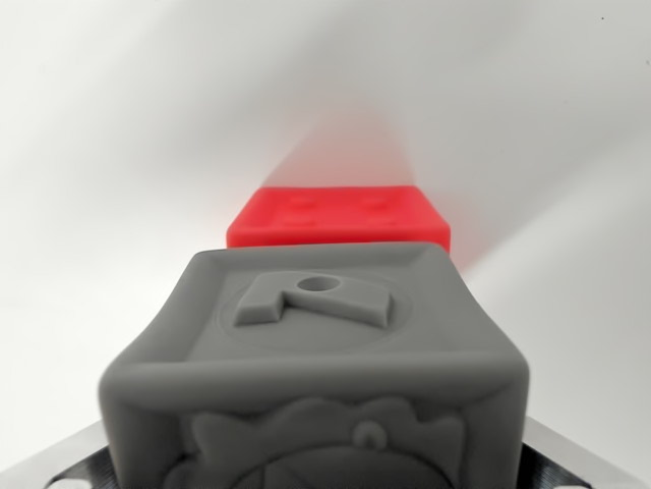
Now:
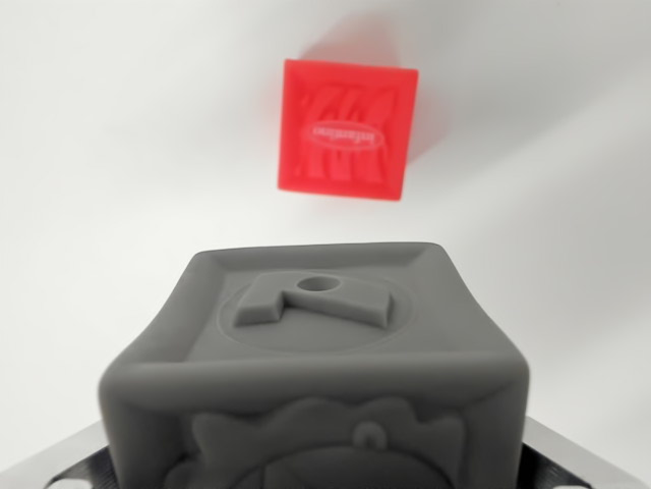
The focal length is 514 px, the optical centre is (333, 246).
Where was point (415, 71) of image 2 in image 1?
[445, 228]
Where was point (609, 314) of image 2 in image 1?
out of view
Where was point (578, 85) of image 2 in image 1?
out of view
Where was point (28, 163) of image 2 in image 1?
out of view
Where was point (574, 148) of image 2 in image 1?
out of view
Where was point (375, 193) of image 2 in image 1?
hidden
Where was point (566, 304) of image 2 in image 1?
out of view
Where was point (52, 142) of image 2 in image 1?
out of view
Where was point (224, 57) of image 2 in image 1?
[155, 189]
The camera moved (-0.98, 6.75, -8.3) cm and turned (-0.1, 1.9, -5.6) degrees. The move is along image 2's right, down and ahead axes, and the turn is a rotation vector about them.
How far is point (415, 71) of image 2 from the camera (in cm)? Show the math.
In image 1: (445, 228)
Lens distortion: small
Corrected for the turn = (445, 228) rotated by (0.1, -1.9, 5.6) degrees = (429, 237)
Shift in y = 237 - 71 = 166 px
Pixels from centre = 237 - 246 = -9 px
Depth = (focal length * move down - pixels from centre * move ahead) / shift = (514 * 6.75 - (-9) * (-8.3)) / 166 = (3469.5 - 74.7) / 166 = 3394.8 / 166 = 20.5 cm
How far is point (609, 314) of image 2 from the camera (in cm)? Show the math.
In image 1: out of view, so can't triangulate
Estimated depth ~ 29.5 cm
